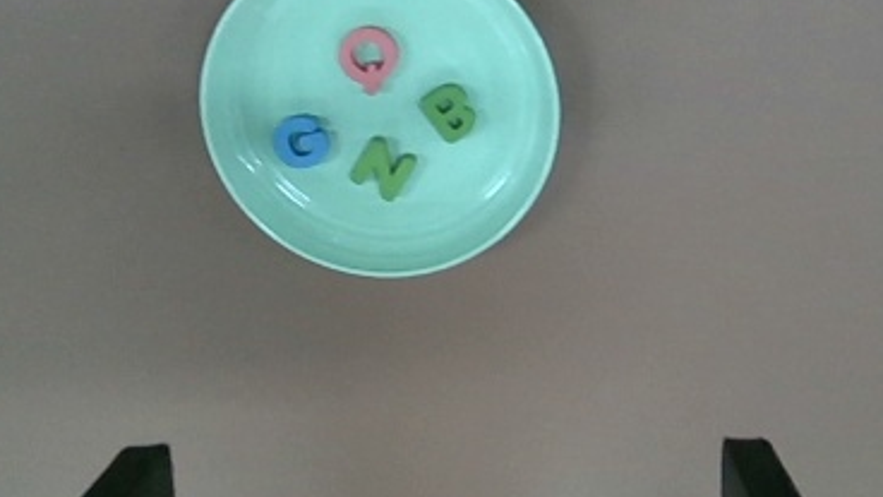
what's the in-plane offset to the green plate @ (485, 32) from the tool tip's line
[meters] 0.001 metres to the right; 0.066 metres up
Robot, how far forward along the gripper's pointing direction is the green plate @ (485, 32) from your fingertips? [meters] 0.366 metres
